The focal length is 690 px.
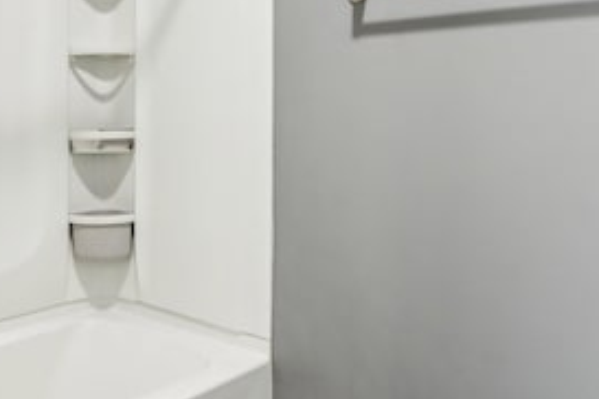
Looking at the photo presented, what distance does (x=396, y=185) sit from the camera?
1.83 metres

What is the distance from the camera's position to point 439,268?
5.87 ft

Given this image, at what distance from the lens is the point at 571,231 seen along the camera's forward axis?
1609 millimetres

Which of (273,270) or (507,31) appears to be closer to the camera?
(507,31)

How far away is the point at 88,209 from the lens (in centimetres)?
240

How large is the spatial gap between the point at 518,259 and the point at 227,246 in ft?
2.91

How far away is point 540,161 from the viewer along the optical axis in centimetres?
163

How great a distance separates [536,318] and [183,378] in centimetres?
99

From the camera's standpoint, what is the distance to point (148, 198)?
7.77 ft

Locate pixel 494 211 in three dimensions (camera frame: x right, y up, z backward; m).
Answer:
(0.44, -0.02, -1.69)

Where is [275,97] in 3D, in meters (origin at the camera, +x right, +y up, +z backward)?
(-0.07, 0.30, -2.03)

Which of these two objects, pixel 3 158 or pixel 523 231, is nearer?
pixel 523 231

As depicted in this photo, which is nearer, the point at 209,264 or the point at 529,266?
the point at 529,266

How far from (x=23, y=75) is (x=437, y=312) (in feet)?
4.68

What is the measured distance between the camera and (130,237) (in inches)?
94.6

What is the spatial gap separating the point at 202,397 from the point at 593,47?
1258 mm

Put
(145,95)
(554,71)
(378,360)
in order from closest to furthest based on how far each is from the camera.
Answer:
(554,71) < (378,360) < (145,95)

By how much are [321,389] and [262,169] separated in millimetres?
632

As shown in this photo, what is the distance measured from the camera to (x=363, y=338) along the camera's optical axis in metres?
1.95

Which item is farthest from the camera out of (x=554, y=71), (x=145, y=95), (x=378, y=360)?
(x=145, y=95)

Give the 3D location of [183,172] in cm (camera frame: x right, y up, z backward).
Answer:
(-39, 9, -226)

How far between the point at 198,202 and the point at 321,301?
0.52 metres

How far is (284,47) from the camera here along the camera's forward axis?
6.52 ft
